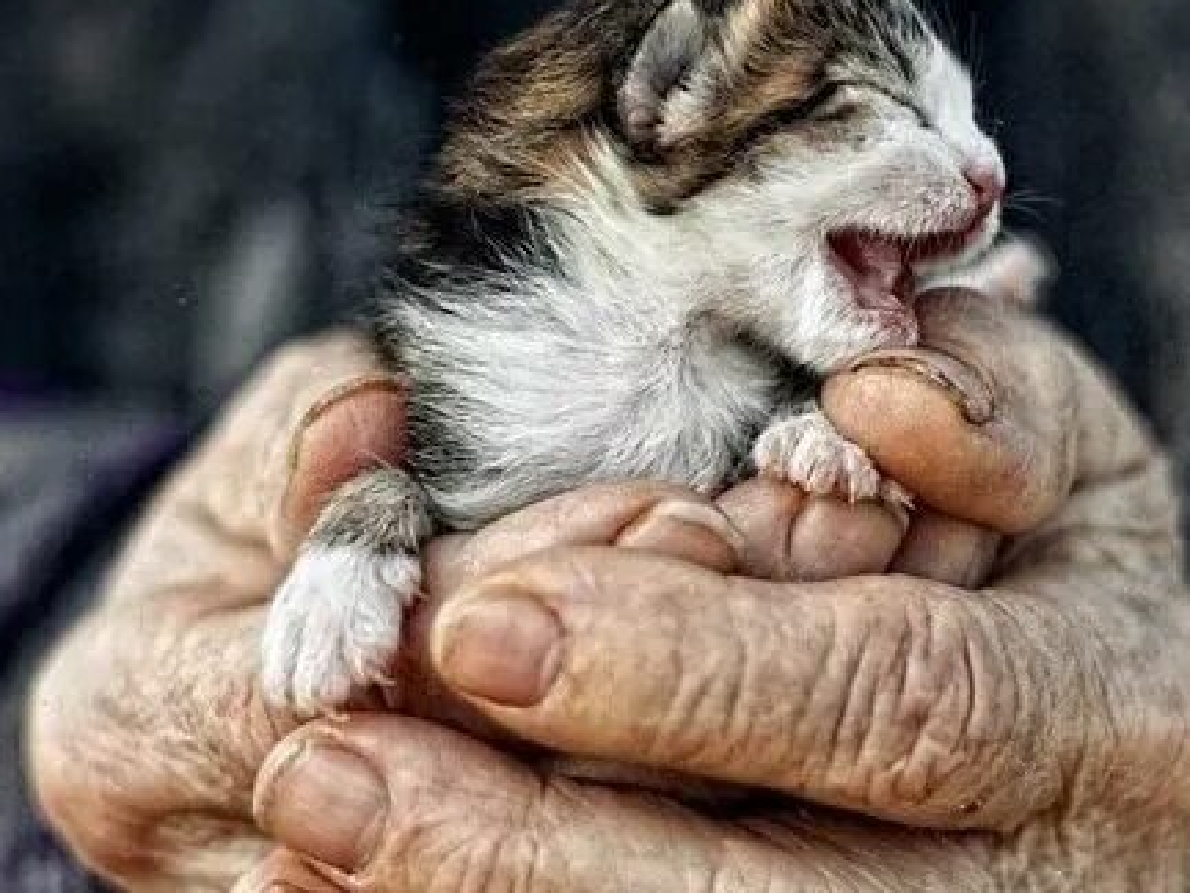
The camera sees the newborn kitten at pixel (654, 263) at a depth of 353 mm.
